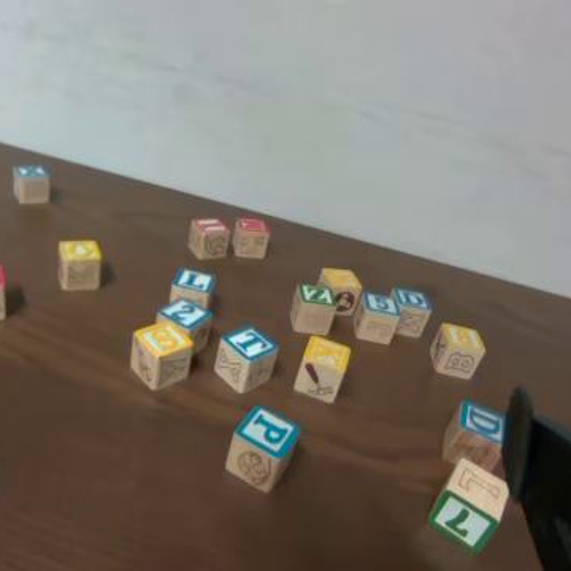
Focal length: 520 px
If you widened the canvas to add room next to the green-edged block seen at [460, 517] on the side away from the yellow block seen at [327, 354], which edge would you extend, right or left? Right
If the gripper was sweeping leftward in the camera view to line up with the green-edged block seen at [460, 517] and stopped now, which describes its error, stopped short or overshot? Overshot
